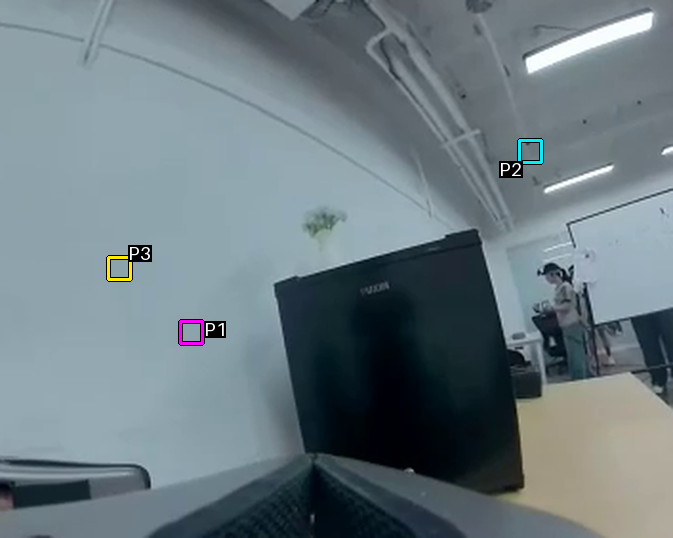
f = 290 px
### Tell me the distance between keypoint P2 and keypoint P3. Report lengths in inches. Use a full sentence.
The distance of keypoint P2 from keypoint P3 is about 218.1 inches.

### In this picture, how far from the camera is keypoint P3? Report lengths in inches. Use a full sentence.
Looking through the camera, keypoint P3 is about 23.3 inches away.

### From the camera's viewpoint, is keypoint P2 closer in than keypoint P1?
Nope.

